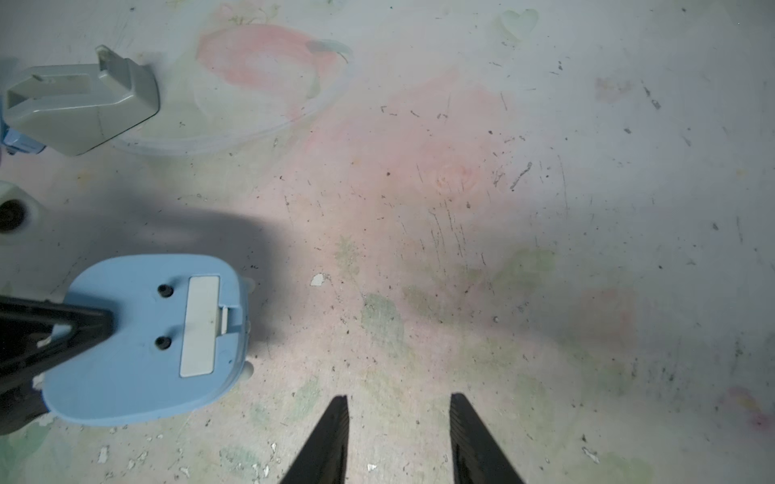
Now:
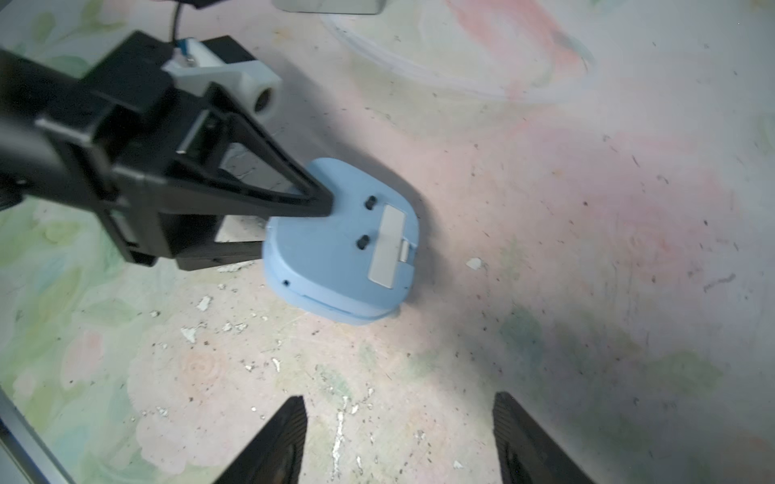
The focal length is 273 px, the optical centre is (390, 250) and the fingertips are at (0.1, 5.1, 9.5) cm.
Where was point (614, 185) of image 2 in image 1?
[405, 144]
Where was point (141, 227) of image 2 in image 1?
out of view
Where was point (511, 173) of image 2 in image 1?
[318, 184]
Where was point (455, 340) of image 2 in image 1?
[327, 357]
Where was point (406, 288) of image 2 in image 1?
[231, 361]
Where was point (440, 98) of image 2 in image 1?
[236, 153]
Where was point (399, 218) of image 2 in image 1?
[212, 285]
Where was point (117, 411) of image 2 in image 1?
out of view
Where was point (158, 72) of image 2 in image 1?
out of view
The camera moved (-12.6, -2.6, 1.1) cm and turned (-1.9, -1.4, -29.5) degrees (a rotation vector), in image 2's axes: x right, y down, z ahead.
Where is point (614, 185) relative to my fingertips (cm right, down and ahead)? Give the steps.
In image 1: (405, 144)
Lens distortion: small
Without the rotation = (405, 144) rotated by (1.9, 1.4, 29.5) degrees = (465, 157)
Parallax in x = 465 - 614 = -149 px
Pixels from centre = 465 - 390 = 75 px
Depth = (focal length · move right - pixels from centre · move ahead) / parallax = (273 · (-12.6) - 75 · 1.1) / (-149) = (-3439.8 - 82.5) / (-149) = -3522.3 / (-149) = 23.6 cm
Right of the camera ≈ 19.4 cm
Down from the camera ≈ -5.3 cm
Offset = (right, down, depth) - fingertips = (19.4, -5.3, 23.6) - (0.1, 5.1, 9.5) = (19.3, -10.4, 14.1) cm
Would closing now pinch that exact spot? no
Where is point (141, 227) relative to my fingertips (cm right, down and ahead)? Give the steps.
In image 1: out of view, so can't triangulate
Depth ≈ 13.4 cm
Right of the camera = (x - centre x) · depth / focal length = (141 - 390) · 13.4 / 273 = -12.2 cm
Down from the camera = (y - centre y) · depth / focal length = (227 - 250) · 13.4 / 273 = -1.1 cm
Offset = (right, down, depth) - fingertips = (-12.2, -1.1, 13.4) - (0.1, 5.1, 9.5) = (-12.3, -6.2, 3.9) cm
Would closing now pinch that exact spot? no
